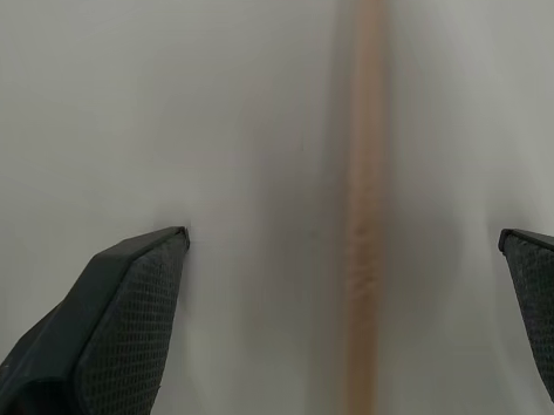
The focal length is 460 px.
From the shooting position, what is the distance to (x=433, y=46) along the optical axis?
11.9cm

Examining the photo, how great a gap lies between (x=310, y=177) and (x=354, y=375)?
4.5 cm

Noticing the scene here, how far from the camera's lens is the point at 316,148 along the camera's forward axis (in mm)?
111

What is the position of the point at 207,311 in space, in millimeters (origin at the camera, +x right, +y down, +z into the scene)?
(-15, 22, 101)

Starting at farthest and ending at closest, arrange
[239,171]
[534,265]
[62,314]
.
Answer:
[239,171] → [534,265] → [62,314]

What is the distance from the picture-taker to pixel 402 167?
10.9cm

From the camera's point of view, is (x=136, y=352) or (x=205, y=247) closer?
(x=136, y=352)

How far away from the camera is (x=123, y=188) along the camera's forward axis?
4.26 inches

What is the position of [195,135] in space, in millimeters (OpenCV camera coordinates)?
(-19, -17, 112)

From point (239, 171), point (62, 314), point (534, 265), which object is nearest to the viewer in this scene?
point (62, 314)

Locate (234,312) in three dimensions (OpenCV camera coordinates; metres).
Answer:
(-0.009, 0.023, 0.101)

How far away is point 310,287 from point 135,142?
0.053 m

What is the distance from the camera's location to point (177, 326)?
0.100 metres

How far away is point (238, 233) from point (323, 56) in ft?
0.167

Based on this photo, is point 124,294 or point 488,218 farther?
point 488,218

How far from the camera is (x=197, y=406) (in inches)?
3.77

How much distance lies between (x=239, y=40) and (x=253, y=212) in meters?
0.047

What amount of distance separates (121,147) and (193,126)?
0.69 inches

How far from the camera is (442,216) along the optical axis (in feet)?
0.347

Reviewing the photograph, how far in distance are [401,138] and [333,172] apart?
0.019 meters

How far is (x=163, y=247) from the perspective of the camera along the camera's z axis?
0.087 meters

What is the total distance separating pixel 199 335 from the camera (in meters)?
0.100
